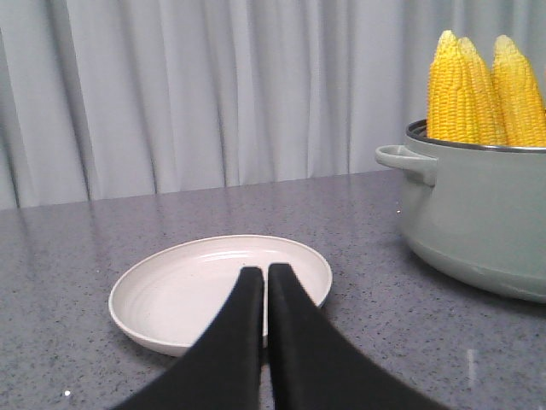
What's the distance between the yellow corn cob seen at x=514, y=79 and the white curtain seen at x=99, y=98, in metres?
0.610 m.
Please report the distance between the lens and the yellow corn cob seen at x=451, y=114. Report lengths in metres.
0.422 m.
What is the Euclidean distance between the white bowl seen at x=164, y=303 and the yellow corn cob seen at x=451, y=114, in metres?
0.330 m.
